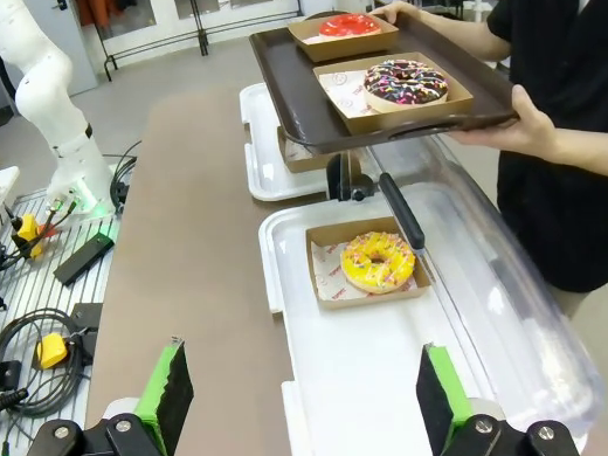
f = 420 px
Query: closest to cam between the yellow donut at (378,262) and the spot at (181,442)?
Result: The spot at (181,442)
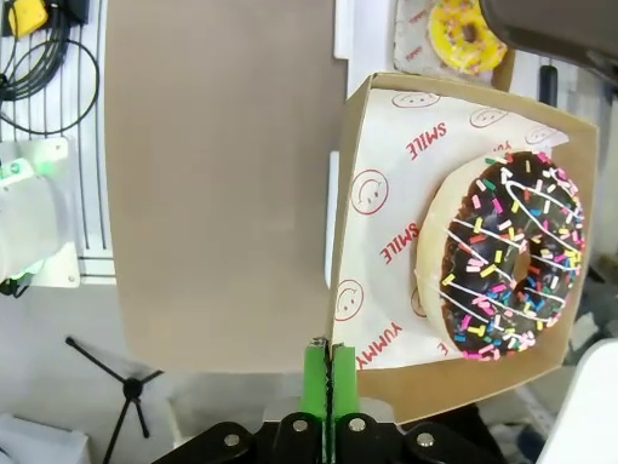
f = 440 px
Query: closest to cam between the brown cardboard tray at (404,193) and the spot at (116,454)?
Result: The brown cardboard tray at (404,193)
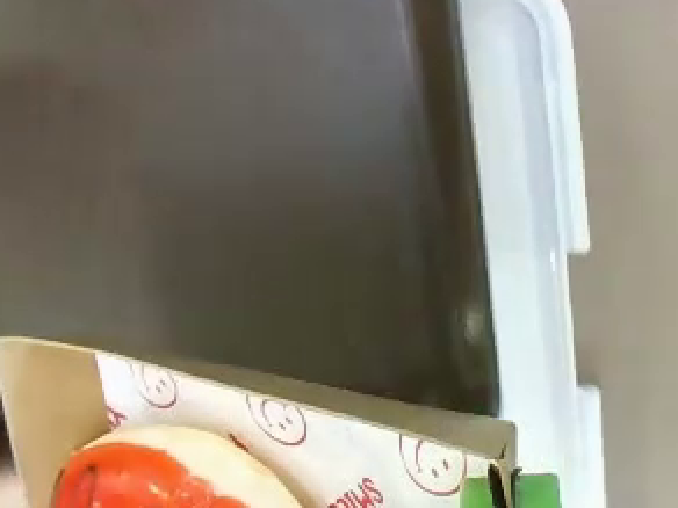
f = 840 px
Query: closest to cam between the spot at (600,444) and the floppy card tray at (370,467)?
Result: The floppy card tray at (370,467)
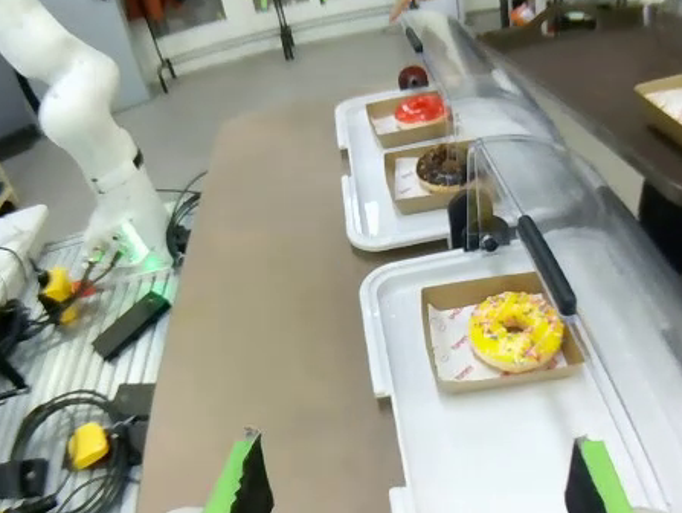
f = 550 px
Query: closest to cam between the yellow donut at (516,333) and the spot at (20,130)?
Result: The yellow donut at (516,333)
